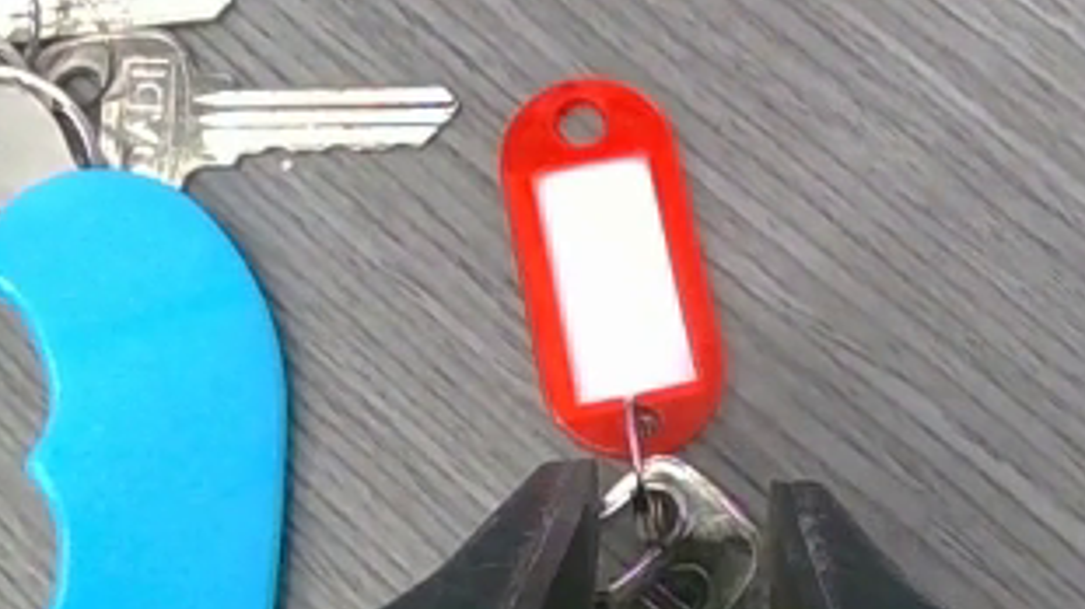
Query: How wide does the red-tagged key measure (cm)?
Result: 2.1 cm
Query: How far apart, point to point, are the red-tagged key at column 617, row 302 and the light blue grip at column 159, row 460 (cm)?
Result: 5.5 cm
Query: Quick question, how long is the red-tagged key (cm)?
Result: 4.8 cm
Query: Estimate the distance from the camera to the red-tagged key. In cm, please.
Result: 16.4 cm
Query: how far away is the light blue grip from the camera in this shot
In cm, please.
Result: 15.5 cm
